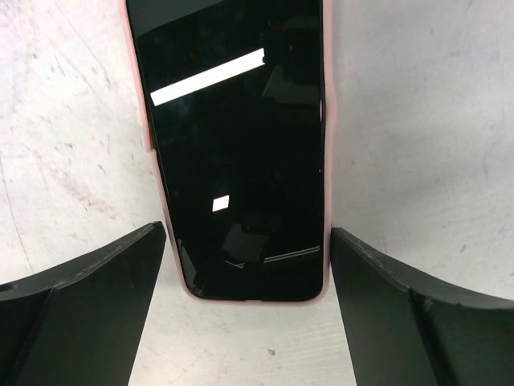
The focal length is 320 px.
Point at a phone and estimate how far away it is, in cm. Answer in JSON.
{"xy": [230, 71], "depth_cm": 12.2}
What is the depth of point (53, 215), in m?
0.17
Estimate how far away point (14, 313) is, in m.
0.06
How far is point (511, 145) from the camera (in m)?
0.13
